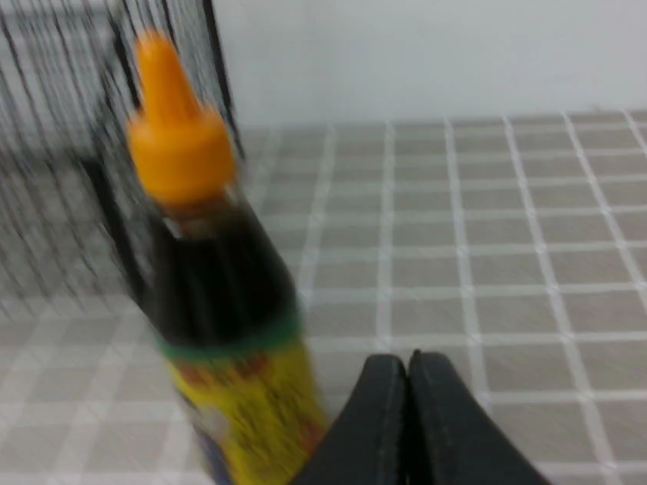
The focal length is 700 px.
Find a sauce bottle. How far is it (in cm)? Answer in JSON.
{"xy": [223, 296], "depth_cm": 24.2}
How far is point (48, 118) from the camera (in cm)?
58.5
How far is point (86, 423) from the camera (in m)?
0.346
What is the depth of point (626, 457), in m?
0.310
